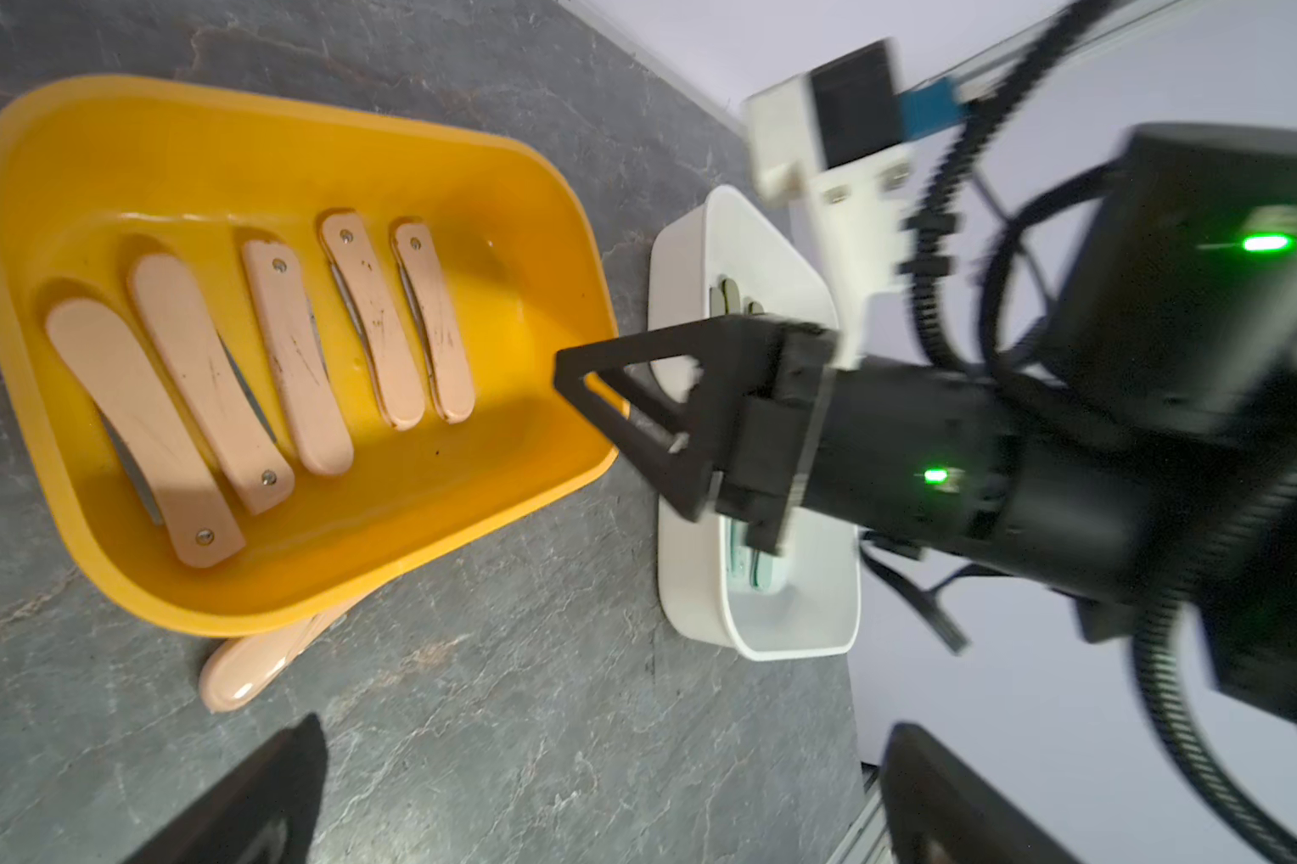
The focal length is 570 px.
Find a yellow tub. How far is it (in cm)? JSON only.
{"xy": [111, 162], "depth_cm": 19.3}
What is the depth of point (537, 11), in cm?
41.2
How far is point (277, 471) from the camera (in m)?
0.238
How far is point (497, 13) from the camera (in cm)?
38.3
